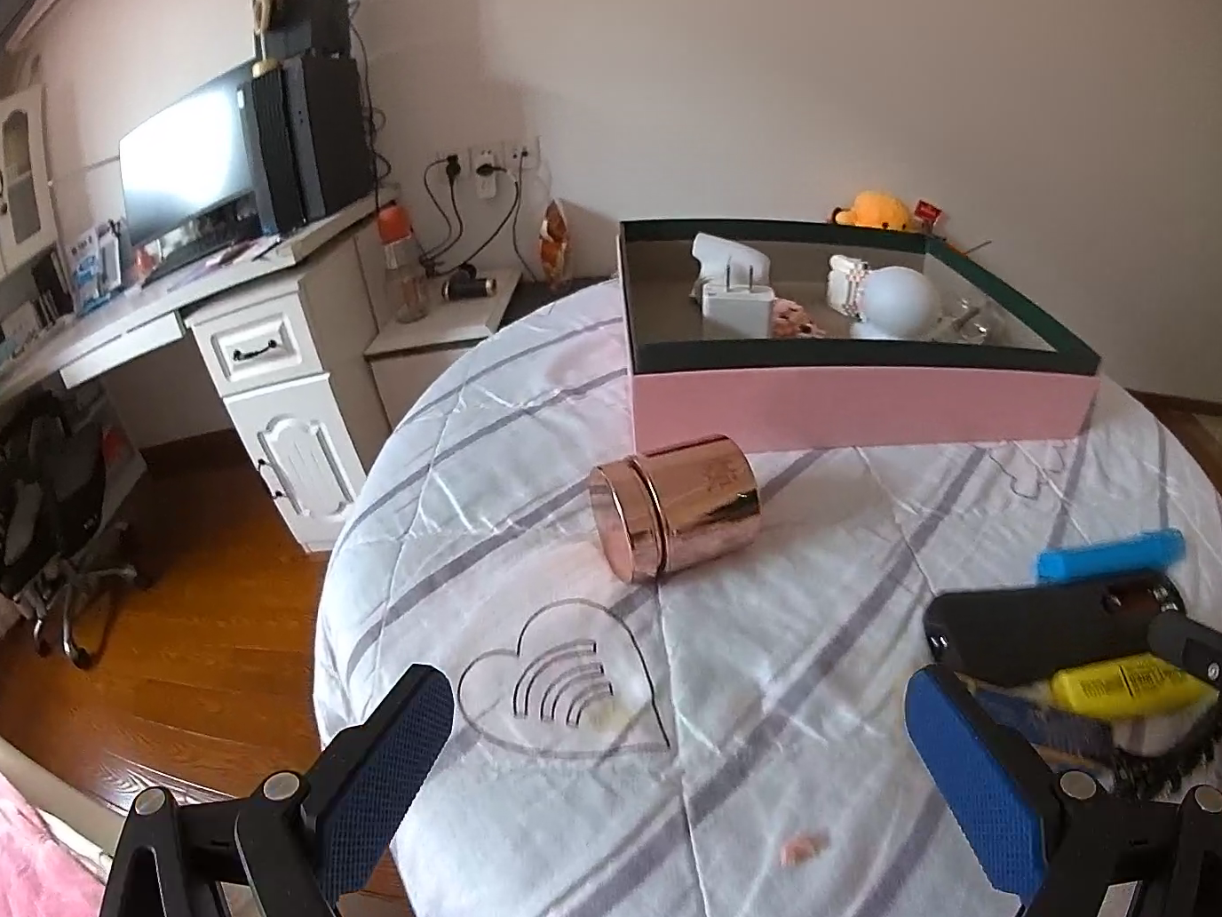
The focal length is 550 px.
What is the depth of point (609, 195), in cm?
117.0
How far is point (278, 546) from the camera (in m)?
1.155
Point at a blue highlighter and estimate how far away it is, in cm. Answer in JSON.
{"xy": [1143, 554], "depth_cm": 18.7}
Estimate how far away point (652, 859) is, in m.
0.128
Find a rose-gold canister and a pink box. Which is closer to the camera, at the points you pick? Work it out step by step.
Rose-gold canister: at (670, 509), depth: about 18.3 cm
Pink box: at (1030, 385), depth: about 25.2 cm
Depths: 18.3 < 25.2
Answer: rose-gold canister
